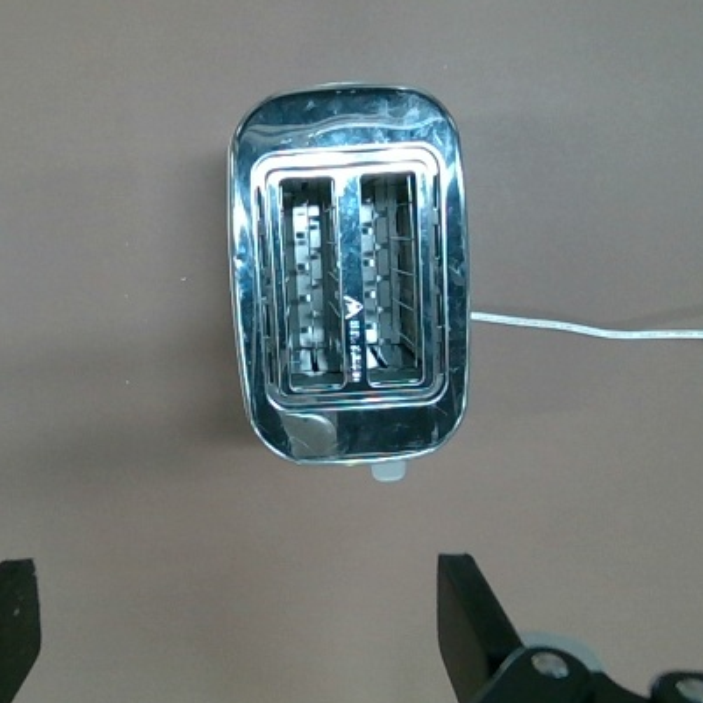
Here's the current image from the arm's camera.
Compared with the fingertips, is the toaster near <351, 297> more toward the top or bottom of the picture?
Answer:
top
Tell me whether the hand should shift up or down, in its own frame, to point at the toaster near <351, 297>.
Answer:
up
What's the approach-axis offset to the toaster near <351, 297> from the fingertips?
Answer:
28.7 cm
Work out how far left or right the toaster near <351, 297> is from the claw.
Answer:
right: 5.8 cm
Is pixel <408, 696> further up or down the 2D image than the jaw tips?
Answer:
down
